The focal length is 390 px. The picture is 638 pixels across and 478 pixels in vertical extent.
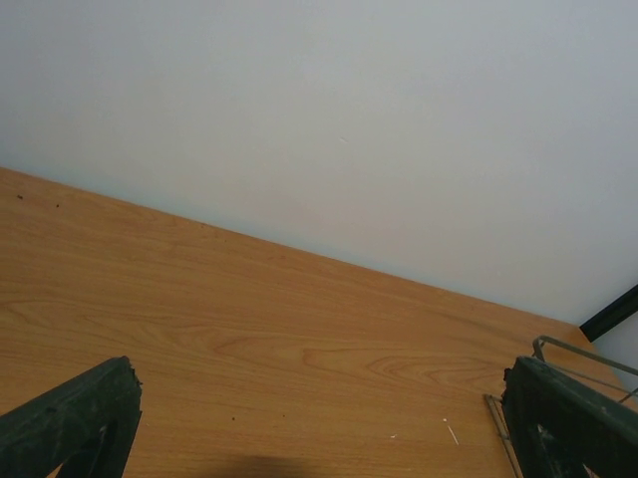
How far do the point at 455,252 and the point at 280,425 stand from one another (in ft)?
1.410

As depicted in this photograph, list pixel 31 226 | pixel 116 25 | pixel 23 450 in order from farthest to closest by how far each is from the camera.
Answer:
pixel 31 226 > pixel 116 25 > pixel 23 450

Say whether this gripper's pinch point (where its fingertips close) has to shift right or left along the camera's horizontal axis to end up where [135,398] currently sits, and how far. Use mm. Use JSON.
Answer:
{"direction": "left", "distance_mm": 46}

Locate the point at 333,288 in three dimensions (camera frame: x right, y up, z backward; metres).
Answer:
(0.027, -0.073, -0.593)

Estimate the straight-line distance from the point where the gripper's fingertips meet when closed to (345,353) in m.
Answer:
0.429

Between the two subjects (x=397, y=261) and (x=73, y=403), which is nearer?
(x=73, y=403)

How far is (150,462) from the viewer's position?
0.323 metres

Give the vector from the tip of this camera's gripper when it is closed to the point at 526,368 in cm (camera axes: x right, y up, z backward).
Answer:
(4.5, 0.7, 1.0)

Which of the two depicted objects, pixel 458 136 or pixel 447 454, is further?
pixel 458 136

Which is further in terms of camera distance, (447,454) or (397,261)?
(397,261)

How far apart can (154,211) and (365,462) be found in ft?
1.364

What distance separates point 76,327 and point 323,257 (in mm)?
365

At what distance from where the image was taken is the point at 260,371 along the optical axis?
0.433 meters

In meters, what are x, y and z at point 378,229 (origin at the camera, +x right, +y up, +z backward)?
(0.100, 0.017, -0.627)

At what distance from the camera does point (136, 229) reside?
20.01 inches

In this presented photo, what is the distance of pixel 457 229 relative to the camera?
2.110 feet

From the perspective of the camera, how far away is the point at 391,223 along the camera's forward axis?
62.2 centimetres

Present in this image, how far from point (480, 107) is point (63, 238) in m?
0.542

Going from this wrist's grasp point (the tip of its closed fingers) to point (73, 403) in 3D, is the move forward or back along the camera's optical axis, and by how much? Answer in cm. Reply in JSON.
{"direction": "back", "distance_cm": 2.4}

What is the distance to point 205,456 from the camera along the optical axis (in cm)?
34.6

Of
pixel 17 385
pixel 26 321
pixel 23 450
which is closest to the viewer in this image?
pixel 23 450

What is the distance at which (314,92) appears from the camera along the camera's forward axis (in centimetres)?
47.6

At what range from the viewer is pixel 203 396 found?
0.385 meters

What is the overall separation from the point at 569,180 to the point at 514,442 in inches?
24.96

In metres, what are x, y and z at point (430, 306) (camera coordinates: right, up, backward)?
(0.197, -0.113, -0.670)

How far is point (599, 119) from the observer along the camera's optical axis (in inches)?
21.15

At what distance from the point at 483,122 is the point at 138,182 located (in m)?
0.478
